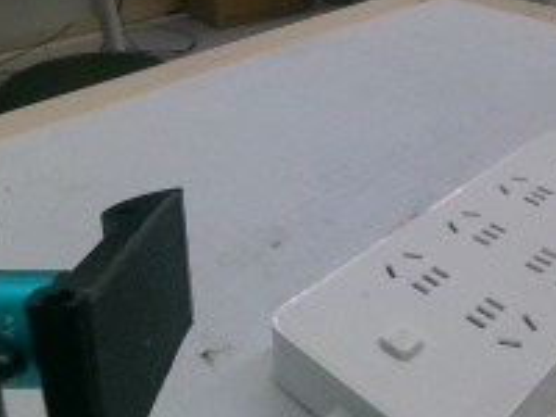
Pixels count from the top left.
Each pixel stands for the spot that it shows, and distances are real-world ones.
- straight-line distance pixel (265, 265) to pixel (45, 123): 9 in
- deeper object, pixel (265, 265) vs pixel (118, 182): pixel (118, 182)
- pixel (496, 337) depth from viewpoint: 8 in
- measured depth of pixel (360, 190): 13 in
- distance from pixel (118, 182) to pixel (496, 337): 9 in
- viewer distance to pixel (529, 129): 15 in
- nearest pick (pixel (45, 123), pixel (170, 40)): pixel (45, 123)
